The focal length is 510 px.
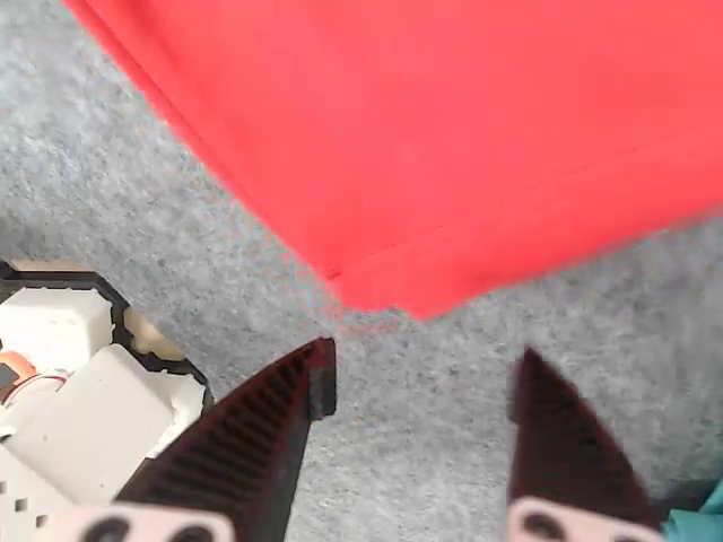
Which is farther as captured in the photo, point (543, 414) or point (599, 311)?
point (599, 311)

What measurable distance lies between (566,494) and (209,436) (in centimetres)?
6.1

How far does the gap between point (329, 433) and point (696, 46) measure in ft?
0.63

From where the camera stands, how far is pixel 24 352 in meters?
0.24

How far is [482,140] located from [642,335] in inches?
2.95

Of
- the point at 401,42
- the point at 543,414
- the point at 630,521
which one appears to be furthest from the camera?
the point at 401,42

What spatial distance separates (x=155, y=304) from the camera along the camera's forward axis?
0.693ft

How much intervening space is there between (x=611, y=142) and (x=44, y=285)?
23.3cm

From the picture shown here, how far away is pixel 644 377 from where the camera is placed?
0.16 meters

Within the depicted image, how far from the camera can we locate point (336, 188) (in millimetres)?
152

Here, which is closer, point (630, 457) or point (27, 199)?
point (630, 457)

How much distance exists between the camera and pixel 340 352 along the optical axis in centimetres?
19.5

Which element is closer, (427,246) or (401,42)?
(401,42)

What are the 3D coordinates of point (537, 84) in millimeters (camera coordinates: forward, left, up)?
(119, -38, 44)

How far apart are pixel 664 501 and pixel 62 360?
0.837ft

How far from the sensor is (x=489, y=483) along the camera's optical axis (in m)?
0.21

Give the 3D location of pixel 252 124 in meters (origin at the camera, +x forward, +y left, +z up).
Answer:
(0.147, 0.035, 0.042)

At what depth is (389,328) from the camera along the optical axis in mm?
179

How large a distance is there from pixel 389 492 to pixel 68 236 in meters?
0.18

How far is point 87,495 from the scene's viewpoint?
0.564ft

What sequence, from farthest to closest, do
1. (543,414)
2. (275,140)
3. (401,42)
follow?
1. (275,140)
2. (401,42)
3. (543,414)

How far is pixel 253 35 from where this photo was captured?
0.13 meters

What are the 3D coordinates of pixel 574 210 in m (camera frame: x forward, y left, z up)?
(0.131, -0.052, 0.016)
